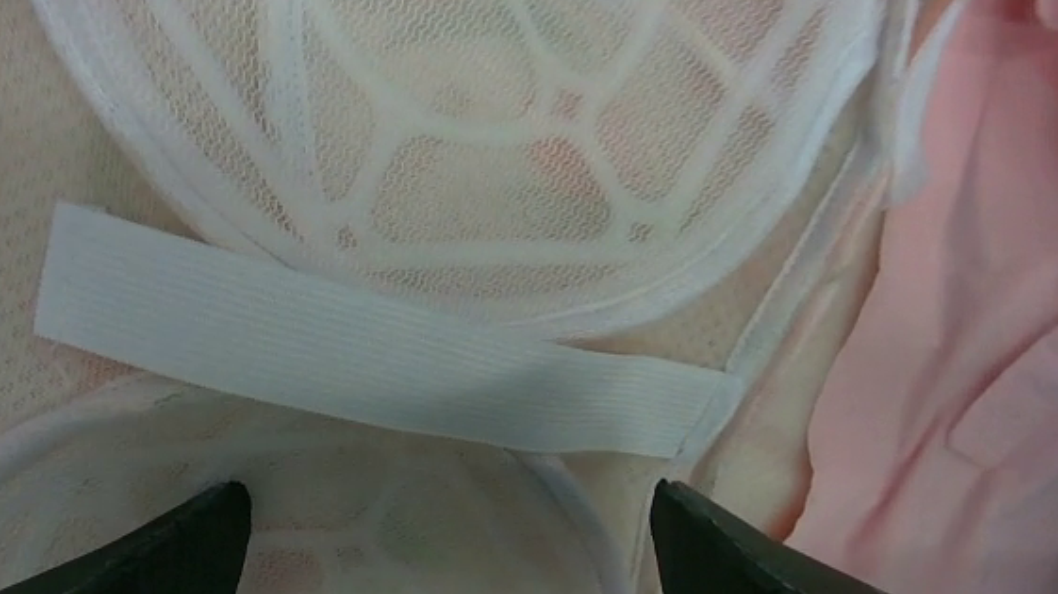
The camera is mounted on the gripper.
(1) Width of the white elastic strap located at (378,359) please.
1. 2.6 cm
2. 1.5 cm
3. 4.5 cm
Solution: 1
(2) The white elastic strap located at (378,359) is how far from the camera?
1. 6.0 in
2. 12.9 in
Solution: 1
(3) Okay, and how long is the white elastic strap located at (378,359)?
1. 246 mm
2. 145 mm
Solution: 2
